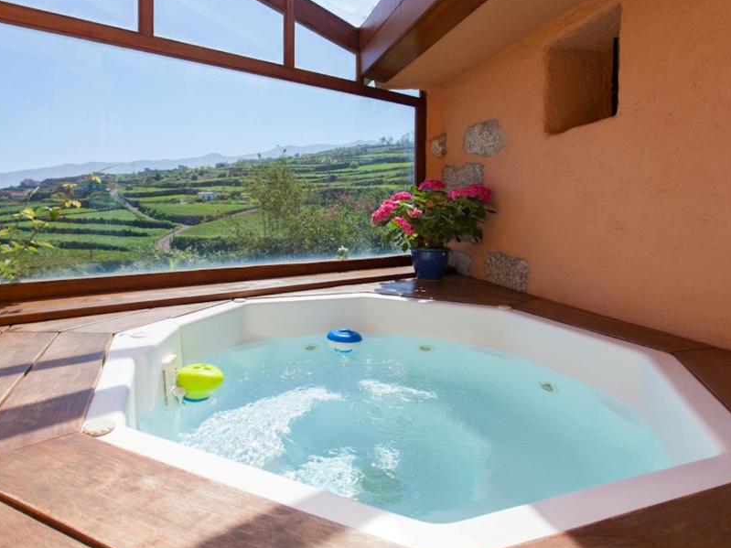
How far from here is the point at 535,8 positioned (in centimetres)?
224

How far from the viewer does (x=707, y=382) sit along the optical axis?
1.35 meters

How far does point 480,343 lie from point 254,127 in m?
1.93

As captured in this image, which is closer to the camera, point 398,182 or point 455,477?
point 455,477

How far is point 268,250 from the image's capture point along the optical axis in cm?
296

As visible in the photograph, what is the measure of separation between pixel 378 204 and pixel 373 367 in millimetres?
1744

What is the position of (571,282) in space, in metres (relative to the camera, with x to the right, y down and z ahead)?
(1.03, 0.04, 2.37)

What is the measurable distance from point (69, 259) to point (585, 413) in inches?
96.0

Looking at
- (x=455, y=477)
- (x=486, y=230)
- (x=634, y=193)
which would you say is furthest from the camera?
(x=486, y=230)

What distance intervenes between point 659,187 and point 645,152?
0.16 metres

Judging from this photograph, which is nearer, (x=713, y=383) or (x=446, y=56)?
(x=713, y=383)

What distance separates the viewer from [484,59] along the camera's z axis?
2.91 m

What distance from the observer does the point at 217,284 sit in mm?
2572

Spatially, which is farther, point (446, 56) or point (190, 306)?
point (446, 56)

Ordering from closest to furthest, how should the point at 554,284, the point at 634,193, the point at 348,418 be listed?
the point at 348,418 < the point at 634,193 < the point at 554,284

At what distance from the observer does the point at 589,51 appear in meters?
2.57

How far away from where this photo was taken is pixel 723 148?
1.67m

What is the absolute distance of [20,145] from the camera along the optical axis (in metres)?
2.07

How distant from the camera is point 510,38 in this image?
2.60 meters

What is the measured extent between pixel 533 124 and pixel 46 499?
104 inches

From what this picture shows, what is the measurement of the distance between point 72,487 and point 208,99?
8.01 feet

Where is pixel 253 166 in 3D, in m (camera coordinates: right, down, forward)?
(-0.74, -0.71, 2.92)

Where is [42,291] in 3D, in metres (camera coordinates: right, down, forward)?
(-1.60, 0.09, 2.11)
